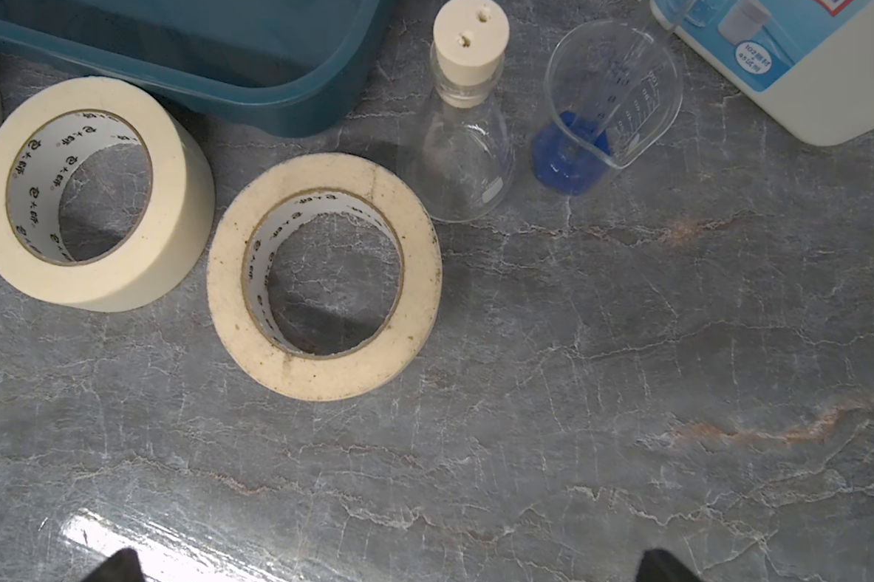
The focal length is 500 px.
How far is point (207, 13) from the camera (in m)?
0.31
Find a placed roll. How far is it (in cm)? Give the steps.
Location: (312, 186)
Edges: (324, 153), (324, 400)
Size in the image = 400 - 153 = 247 px
Actual size ~ 11.6 cm
Depth = focal length * actual size / size in the image = 500 * 11.6 / 247 = 23.5 cm
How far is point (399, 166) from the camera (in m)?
0.29
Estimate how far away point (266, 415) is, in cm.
27.4
